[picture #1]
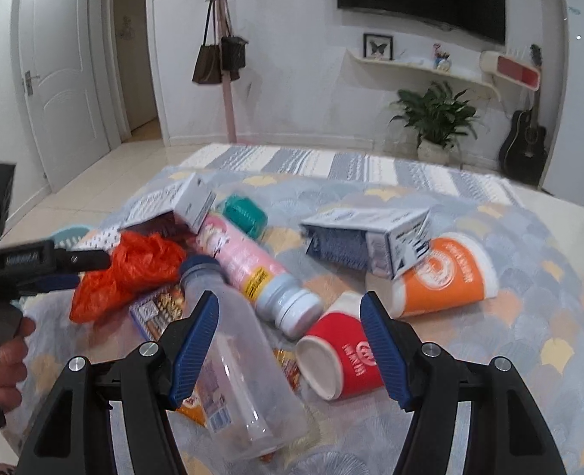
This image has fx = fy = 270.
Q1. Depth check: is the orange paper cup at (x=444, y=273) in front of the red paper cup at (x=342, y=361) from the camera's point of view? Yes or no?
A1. No

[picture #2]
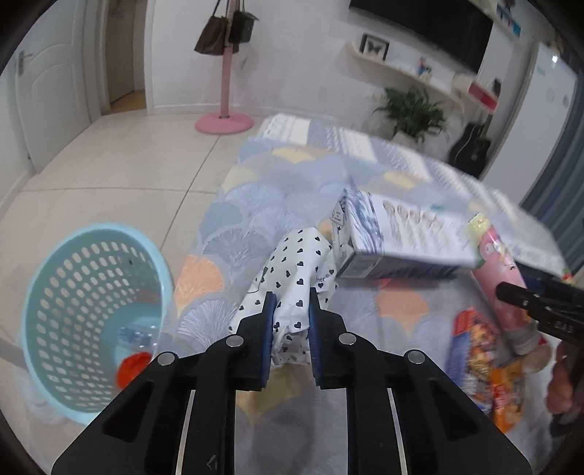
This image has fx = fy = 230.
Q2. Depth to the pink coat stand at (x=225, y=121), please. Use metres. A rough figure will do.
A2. Roughly 1.19 metres

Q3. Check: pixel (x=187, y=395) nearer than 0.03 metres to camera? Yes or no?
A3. No

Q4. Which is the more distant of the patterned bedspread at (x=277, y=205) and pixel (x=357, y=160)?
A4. Pixel (x=357, y=160)

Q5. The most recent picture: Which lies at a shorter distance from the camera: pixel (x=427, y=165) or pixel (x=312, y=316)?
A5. Pixel (x=312, y=316)

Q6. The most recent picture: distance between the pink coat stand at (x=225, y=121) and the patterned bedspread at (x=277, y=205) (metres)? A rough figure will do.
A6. Roughly 1.27 metres

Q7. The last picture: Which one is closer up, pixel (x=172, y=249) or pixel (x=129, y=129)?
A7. Pixel (x=172, y=249)

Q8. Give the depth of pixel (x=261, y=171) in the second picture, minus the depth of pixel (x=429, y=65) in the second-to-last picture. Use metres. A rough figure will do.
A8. -0.93 metres

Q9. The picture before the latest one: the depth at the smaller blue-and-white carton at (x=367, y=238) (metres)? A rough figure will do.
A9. Roughly 0.19 metres

